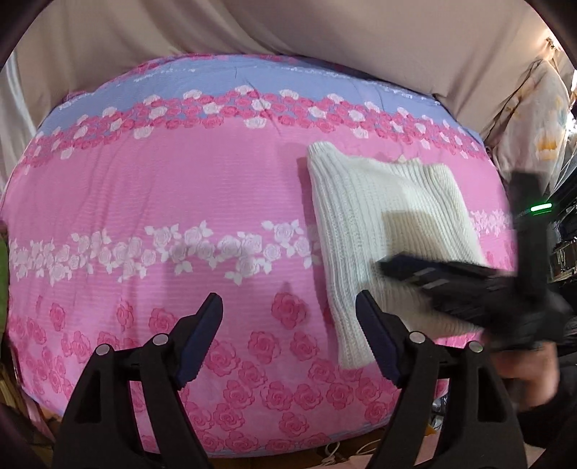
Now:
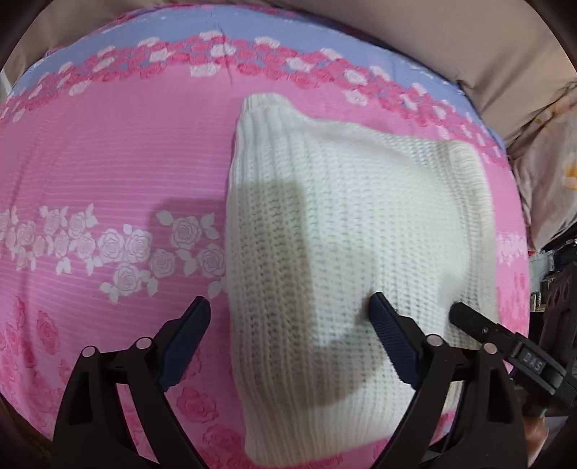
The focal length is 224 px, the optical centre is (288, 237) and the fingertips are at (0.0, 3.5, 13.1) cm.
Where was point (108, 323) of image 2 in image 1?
[236, 299]
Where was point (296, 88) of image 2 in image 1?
[322, 132]
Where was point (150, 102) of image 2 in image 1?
[225, 148]
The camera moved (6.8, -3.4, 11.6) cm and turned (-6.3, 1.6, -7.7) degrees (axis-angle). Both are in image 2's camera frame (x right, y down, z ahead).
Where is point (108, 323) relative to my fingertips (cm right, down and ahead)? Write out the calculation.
In image 1: (236, 299)
Lens distortion: too large to triangulate
Depth ≈ 12.2 cm
Right of the camera ≈ -14.0 cm
Down from the camera ≈ 6.6 cm
From the fingertips = (right, down, depth) - fingertips = (-14.0, 6.6, 12.2) - (0.0, 3.5, 13.1) = (-14.0, 3.1, -0.9) cm
Is that point where the fingertips would close? no
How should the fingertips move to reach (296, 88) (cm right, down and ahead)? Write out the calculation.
In image 1: (322, 132)
Lens distortion: too large to triangulate
Depth ≈ 23.1 cm
Right of the camera ≈ 1.0 cm
Down from the camera ≈ -18.3 cm
From the fingertips = (right, down, depth) - fingertips = (1.0, -18.3, 23.1) - (0.0, 3.5, 13.1) = (1.0, -21.8, 10.0) cm
Is that point where the fingertips would close? no
